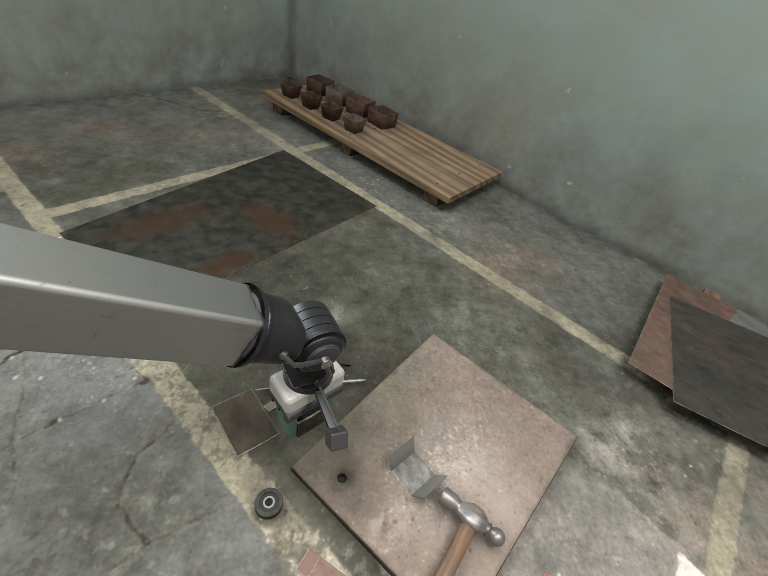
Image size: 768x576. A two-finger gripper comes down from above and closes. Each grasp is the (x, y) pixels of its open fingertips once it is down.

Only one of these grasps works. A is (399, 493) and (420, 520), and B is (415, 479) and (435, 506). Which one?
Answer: B

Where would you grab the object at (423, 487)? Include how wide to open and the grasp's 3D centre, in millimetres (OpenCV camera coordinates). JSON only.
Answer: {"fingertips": [[420, 480], [436, 499]], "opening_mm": 37, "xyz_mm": [72, 326, 649]}

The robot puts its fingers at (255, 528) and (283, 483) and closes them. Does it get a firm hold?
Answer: Yes

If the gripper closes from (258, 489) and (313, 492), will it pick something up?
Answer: No

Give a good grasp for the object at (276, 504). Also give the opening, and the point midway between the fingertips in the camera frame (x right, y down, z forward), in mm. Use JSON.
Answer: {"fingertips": [[247, 509], [290, 501]], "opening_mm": 63, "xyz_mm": [-175, 330, 612]}

